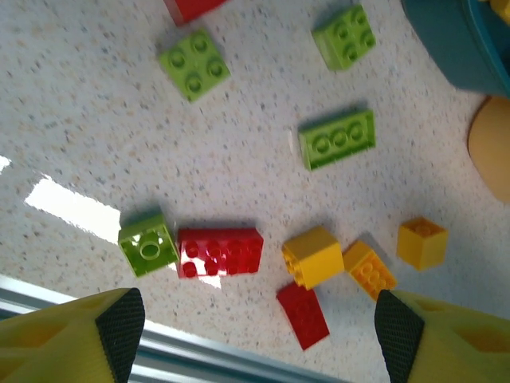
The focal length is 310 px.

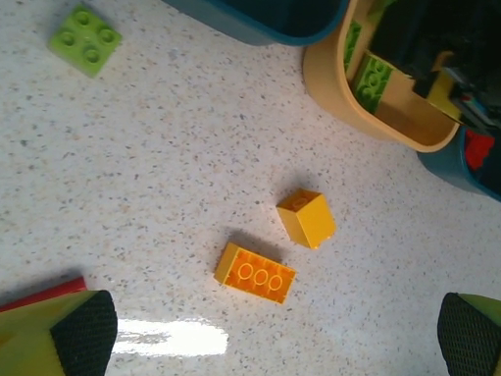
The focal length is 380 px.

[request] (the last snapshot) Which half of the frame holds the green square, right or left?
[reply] left
